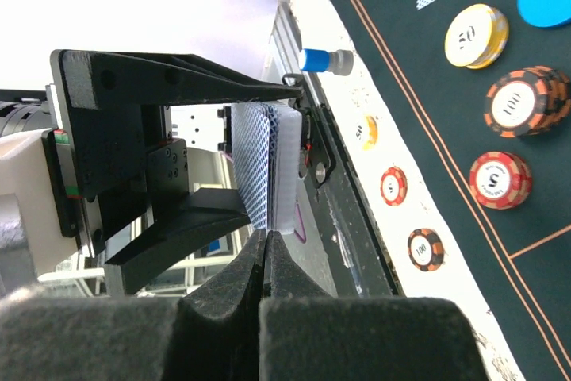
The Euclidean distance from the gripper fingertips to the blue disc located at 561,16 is 21 centimetres.
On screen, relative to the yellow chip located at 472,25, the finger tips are lower.
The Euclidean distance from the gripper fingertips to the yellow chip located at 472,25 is 22 centimetres.
